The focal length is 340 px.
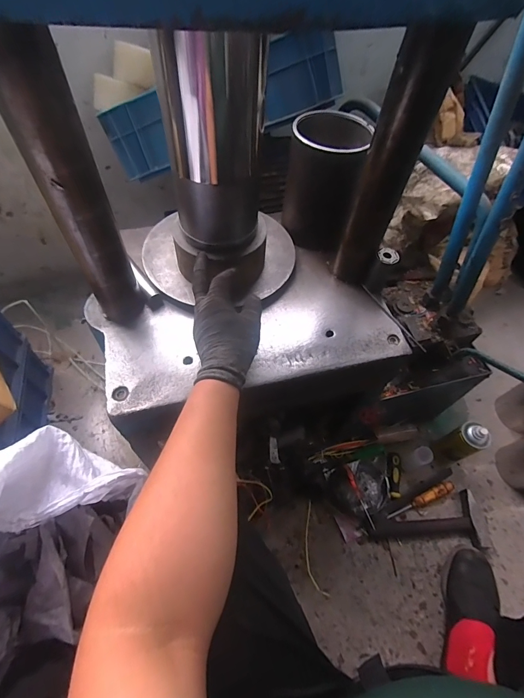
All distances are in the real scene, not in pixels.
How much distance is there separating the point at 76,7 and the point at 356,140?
1.544ft

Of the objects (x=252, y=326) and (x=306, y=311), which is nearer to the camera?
(x=252, y=326)

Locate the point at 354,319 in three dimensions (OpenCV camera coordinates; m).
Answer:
(0.154, -0.049, 0.567)

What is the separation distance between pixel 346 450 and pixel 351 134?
27.01 inches

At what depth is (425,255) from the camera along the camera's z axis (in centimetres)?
79.8

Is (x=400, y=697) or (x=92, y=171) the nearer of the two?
(x=400, y=697)

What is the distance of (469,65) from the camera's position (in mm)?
916

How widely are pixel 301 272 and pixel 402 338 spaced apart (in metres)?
0.205

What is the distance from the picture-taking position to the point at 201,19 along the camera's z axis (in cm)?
23.2

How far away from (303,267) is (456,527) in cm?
70.9

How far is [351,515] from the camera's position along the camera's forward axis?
793 mm

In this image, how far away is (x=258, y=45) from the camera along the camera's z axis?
1.110ft

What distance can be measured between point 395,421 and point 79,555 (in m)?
0.733

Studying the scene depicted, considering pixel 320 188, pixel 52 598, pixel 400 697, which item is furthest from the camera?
pixel 320 188

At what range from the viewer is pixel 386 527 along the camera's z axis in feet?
2.590

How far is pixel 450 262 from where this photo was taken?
62.4 cm

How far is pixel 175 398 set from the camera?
470 millimetres

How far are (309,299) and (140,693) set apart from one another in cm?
50.1

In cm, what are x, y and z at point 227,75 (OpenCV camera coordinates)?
(-3.6, -28.1, 35.0)

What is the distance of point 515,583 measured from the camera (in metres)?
0.748

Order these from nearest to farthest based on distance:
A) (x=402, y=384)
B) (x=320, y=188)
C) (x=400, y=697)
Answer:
(x=400, y=697) < (x=320, y=188) < (x=402, y=384)

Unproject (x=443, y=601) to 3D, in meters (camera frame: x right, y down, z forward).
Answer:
(0.385, 0.535, 0.725)
